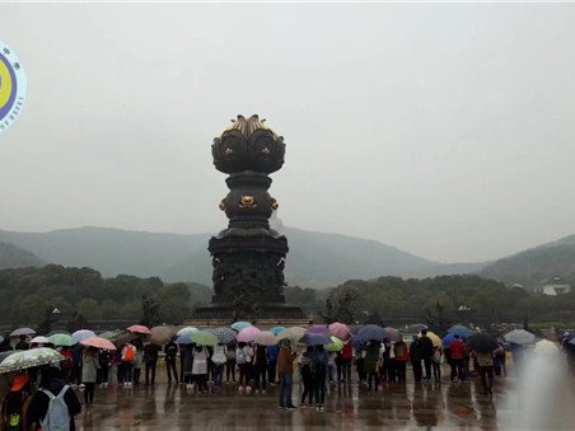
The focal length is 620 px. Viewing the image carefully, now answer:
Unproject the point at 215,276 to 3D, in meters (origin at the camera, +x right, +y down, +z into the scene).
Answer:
(-3.78, 3.21, 32.68)

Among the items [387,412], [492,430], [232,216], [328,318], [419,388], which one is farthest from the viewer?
[232,216]

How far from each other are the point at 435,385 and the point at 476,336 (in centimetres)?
293

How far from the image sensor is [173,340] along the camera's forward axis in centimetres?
1952

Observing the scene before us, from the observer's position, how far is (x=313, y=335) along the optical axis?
44.7 feet

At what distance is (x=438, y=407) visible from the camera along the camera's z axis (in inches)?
549

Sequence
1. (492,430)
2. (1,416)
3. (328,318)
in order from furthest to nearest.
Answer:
(328,318), (492,430), (1,416)

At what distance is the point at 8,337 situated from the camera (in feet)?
59.4

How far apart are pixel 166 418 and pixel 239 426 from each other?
1.77 meters

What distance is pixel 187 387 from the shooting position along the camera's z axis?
17.7 metres

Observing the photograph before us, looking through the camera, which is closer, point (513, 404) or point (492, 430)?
point (492, 430)

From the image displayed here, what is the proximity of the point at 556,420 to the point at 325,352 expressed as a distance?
5.01 m

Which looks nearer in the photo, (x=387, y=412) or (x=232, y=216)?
(x=387, y=412)

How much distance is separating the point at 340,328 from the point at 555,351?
6.01m

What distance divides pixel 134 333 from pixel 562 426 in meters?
13.3

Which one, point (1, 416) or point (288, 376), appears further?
point (288, 376)

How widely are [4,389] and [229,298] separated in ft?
73.5

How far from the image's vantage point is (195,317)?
3206cm

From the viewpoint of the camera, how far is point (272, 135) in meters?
34.7

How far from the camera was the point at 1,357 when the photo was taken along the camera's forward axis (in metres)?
12.3

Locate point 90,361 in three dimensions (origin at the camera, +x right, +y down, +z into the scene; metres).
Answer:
(-4.48, 3.33, 14.09)

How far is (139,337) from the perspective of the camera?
19.7 meters

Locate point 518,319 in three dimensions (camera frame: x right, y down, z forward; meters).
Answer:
(26.36, 11.92, 72.22)
